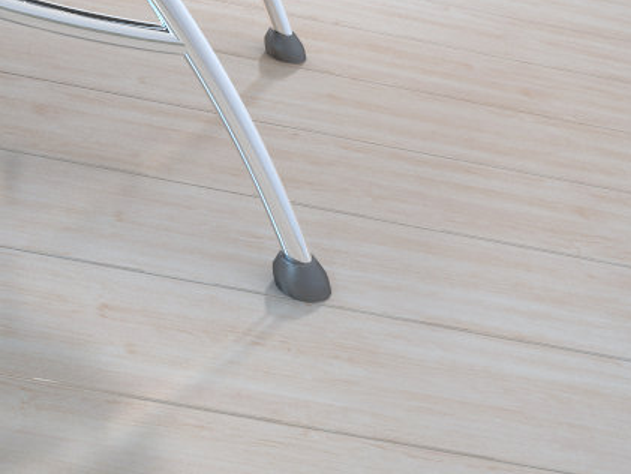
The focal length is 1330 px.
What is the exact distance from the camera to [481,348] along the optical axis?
1.66 metres

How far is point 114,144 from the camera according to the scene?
6.21 ft

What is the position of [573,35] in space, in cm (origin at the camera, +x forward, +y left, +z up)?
(280, -53, 42)

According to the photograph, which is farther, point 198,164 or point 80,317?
point 198,164

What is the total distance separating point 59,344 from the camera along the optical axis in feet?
4.77

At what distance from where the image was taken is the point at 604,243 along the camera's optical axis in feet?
6.54

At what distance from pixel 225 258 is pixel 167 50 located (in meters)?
0.32

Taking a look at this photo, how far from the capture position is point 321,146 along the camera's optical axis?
2.05 m

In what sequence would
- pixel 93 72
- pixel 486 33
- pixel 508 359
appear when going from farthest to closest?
pixel 486 33
pixel 93 72
pixel 508 359

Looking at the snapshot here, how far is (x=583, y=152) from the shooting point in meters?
2.27

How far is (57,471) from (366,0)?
63.7 inches

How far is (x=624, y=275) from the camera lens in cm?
192

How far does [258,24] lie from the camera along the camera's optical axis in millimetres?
2438

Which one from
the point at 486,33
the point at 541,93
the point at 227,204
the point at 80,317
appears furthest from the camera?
the point at 486,33

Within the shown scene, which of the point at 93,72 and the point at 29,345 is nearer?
the point at 29,345

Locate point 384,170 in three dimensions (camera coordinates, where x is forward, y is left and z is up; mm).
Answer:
(2032, -104, 102)

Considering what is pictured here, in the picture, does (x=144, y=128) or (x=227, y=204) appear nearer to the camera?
(x=227, y=204)

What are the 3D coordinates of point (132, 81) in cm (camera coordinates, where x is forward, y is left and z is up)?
(209, 29, 25)

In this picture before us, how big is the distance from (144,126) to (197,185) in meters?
0.17

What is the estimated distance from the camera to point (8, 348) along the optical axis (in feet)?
4.67

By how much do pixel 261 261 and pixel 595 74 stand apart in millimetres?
1154

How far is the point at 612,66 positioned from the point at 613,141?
1.28 feet

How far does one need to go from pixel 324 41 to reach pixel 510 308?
2.79 ft
